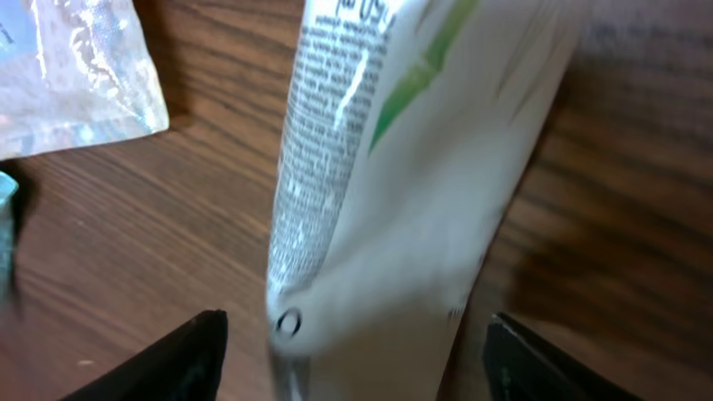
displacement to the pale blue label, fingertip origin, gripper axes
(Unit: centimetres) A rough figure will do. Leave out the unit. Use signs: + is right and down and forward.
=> (-12, -7, 7)
